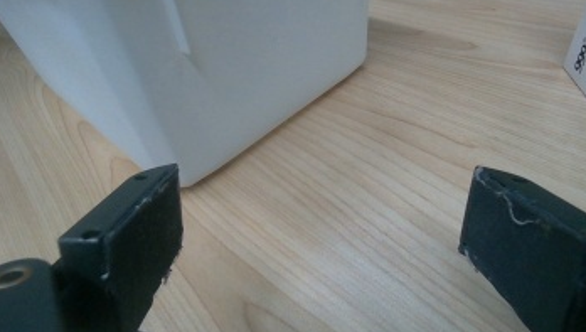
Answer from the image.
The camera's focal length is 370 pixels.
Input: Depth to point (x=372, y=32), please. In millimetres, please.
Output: 286 millimetres, roughly.
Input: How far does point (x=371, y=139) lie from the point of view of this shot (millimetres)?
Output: Its depth is about 194 millimetres.
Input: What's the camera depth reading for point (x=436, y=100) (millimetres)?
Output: The camera is 212 millimetres from point (x=436, y=100).
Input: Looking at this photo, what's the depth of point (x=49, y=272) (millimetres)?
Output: I'd estimate 60 millimetres.
